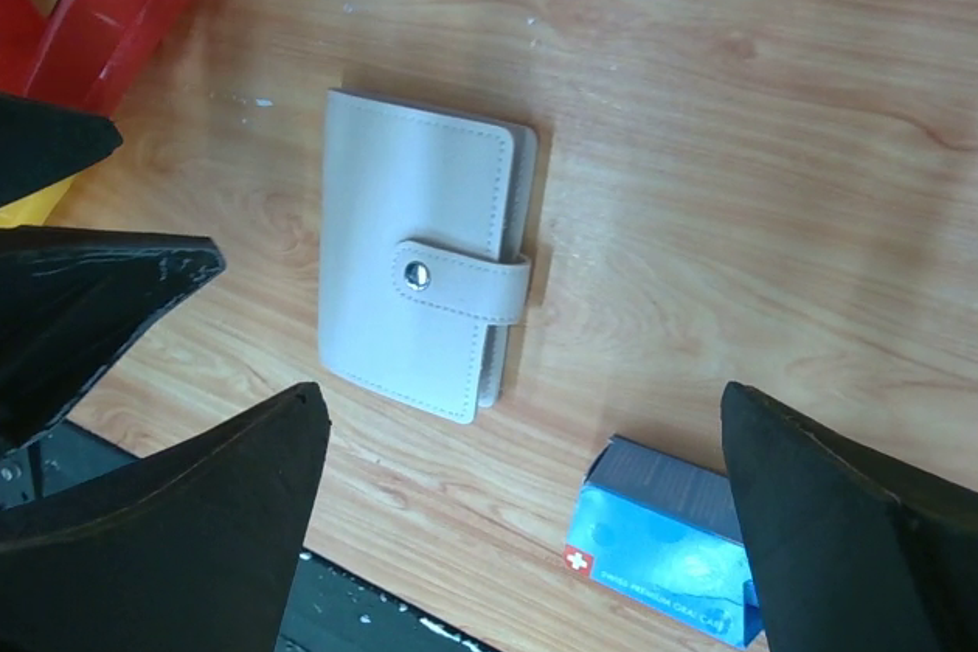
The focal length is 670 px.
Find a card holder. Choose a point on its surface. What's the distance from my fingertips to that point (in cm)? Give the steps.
Where the fingertips would meet: pixel (495, 401), depth ≈ 14.9 cm
Card holder: pixel (426, 168), depth ≈ 21.3 cm
Forward = object depth - fingertip depth = 21.3 - 14.9 = 6.4 cm
Right of the fingertips ≈ -2.5 cm
Down from the fingertips ≈ -6.7 cm
Distance = √(forward² + right² + down²) = √(6.4² + (-2.5)² + (-6.7)²) = 9.6 cm
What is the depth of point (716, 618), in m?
0.205
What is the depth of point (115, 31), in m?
0.229
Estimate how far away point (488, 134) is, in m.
0.202
